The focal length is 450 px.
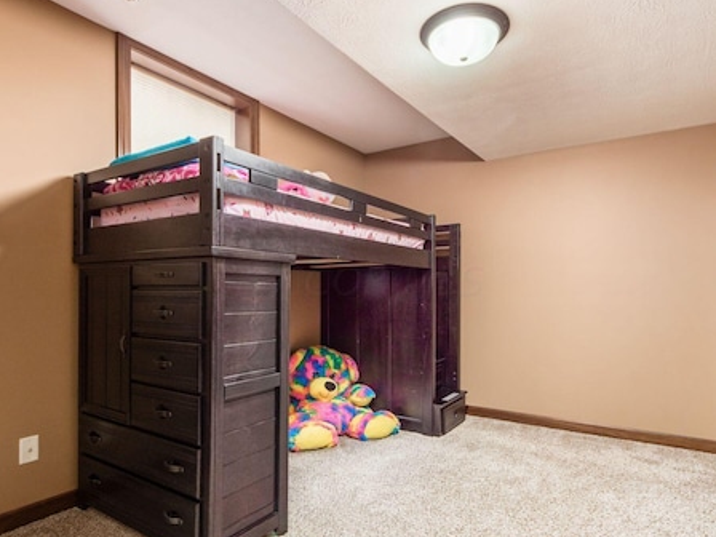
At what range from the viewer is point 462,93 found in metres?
2.50

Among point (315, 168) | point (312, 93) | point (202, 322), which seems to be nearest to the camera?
point (202, 322)

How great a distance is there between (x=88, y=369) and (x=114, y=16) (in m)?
1.71

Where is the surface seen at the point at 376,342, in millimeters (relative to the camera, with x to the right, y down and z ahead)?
(153, 586, 3478)

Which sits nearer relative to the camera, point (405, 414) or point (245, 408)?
point (245, 408)

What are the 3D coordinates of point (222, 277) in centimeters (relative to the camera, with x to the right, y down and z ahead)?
(-50, 3, 168)

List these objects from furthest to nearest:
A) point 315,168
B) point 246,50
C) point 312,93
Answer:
point 315,168 → point 312,93 → point 246,50

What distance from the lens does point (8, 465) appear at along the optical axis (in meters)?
1.98

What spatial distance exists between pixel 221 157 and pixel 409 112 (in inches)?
78.4

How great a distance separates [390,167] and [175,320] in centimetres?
285

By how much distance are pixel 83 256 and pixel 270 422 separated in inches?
47.5

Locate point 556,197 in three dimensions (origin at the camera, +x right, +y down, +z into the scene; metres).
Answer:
(1.52, -0.54, 3.33)

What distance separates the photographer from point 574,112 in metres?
2.71

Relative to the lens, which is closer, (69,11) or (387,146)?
(69,11)

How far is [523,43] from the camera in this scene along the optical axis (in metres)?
2.00

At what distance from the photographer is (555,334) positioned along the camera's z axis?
330 cm

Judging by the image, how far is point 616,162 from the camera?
10.2 ft

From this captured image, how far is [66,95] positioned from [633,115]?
315cm

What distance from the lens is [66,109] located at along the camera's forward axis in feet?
7.29

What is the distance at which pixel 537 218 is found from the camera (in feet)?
11.2

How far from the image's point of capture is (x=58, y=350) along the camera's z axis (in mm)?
2169

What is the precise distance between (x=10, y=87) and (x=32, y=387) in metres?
1.33
